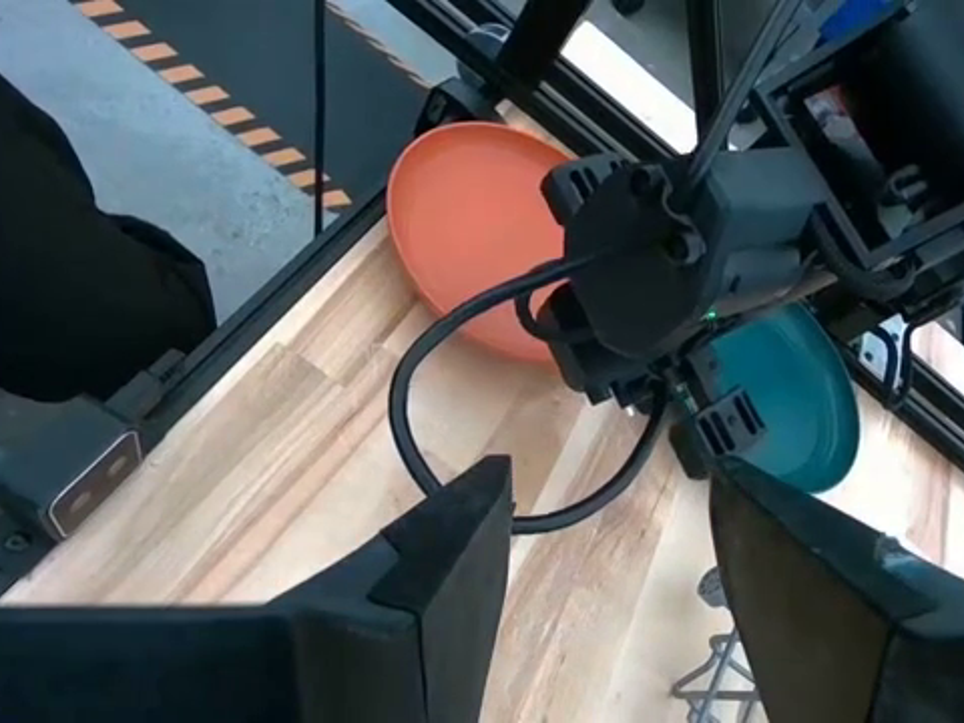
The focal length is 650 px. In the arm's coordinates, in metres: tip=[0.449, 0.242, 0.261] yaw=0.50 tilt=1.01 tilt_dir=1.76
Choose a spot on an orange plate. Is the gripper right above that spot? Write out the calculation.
Orange plate: pixel (474, 227)
Going straight down, the gripper lands at: (332, 677)
Error right in the picture ≈ 0.040 m
Error up in the picture ≈ 0.286 m
Picture right, in the arm's axes = (cos(yaw), sin(yaw)) = (cos(0.50), sin(0.50)) = (0.878, 0.479)
Picture up, in the arm's axes = (-sin(yaw), cos(yaw)) = (-0.479, 0.878)
Move = error right × picture right + error up × picture up = 0.040 × (0.878, 0.479) + 0.286 × (-0.479, 0.878) = (-0.102, 0.270) m
Target = tip + move = (0.449, 0.242) + (-0.102, 0.270) = (0.347, 0.512) m
Distance to move = √((-0.102)² + 0.270²) = 0.289 m
Lined up (within 0.02 m)? 0.289 ≥ 0.02, so no
